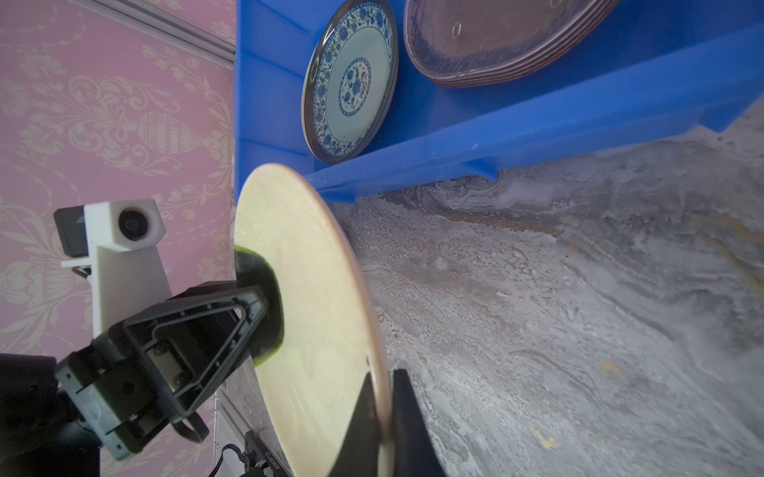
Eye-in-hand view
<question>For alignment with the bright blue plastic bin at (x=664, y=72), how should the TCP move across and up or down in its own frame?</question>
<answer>right 0.075 metres and up 0.092 metres</answer>
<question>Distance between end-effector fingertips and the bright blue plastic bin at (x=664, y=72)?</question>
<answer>around 0.121 metres</answer>
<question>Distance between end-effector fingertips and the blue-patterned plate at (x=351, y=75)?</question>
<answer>around 0.283 metres</answer>
